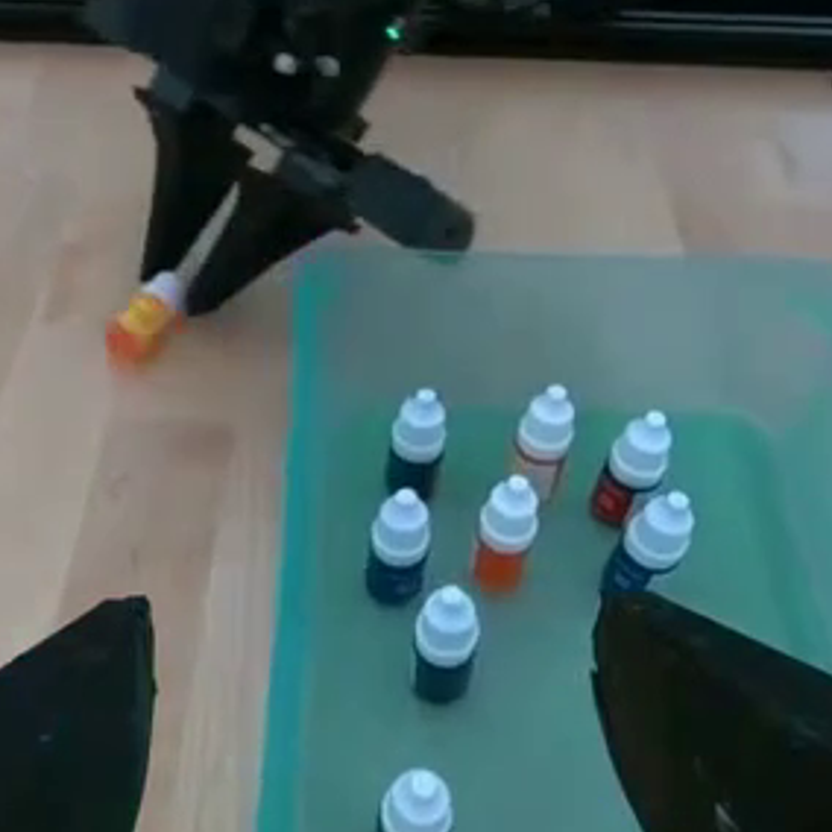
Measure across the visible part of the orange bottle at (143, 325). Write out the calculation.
Actual size ≈ 4.0 cm
Endpoints: (116, 358), (179, 285)
Size in pixels = √((179 − 116)² + (358 − 285)²) = 96 px
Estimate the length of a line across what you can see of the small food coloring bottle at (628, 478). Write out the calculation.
Actual size ≈ 4.3 cm
Endpoints: (606, 523), (661, 413)
Size in pixels = √((661 − 606)² + (523 − 413)²) = 123 px
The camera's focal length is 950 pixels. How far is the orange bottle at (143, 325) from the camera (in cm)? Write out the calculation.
Distance = focal length × actual size ÷ size in pixels = 950 × 4.0 ÷ 96 = 39.6 cm
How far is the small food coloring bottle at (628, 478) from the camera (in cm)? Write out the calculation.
Distance = focal length × actual size ÷ size in pixels = 950 × 4.3 ÷ 123 = 33.2 cm
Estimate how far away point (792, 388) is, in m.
0.34
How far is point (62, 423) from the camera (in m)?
0.37
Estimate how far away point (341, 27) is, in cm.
30.9
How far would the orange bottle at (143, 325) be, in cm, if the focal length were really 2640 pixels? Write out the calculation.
Distance = focal length × actual size ÷ size in pixels = 2640 × 4.0 ÷ 96 = 110.0 cm
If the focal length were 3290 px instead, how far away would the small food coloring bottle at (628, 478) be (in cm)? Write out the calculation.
Distance = focal length × actual size ÷ size in pixels = 3290 × 4.3 ÷ 123 = 115.0 cm
